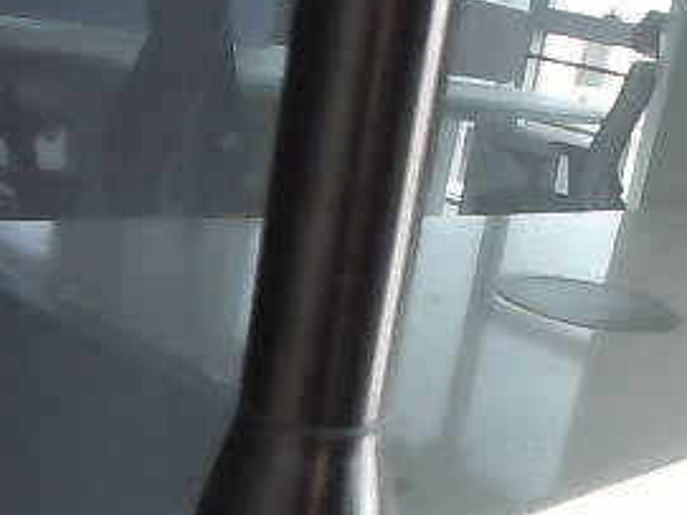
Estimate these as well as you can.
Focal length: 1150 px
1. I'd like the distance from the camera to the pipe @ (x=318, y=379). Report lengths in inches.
7.1
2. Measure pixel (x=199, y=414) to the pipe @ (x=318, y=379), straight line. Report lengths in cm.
9.5
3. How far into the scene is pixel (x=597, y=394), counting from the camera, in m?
0.410
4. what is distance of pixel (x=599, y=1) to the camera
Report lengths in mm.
349
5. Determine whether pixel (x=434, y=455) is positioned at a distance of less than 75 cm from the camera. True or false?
True.
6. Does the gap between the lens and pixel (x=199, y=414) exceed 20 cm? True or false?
True.
